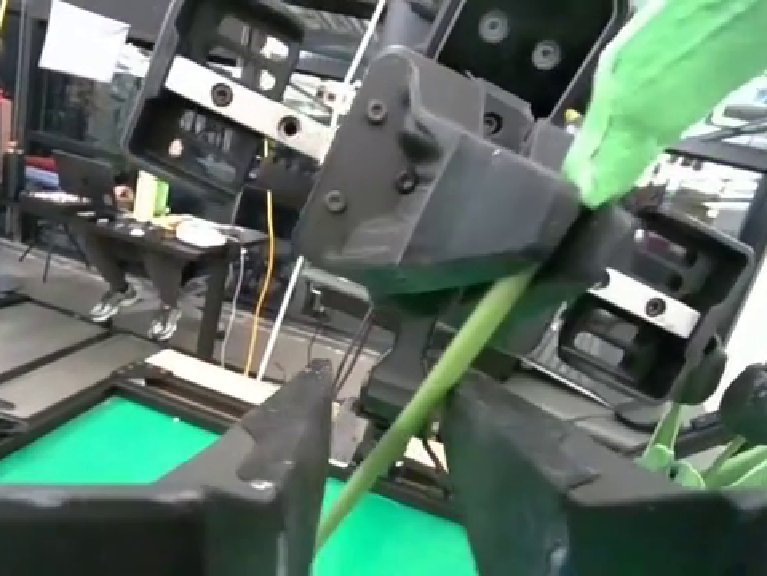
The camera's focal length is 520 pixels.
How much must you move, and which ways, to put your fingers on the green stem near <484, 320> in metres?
right by 0.017, up by 0.017, back by 0.006
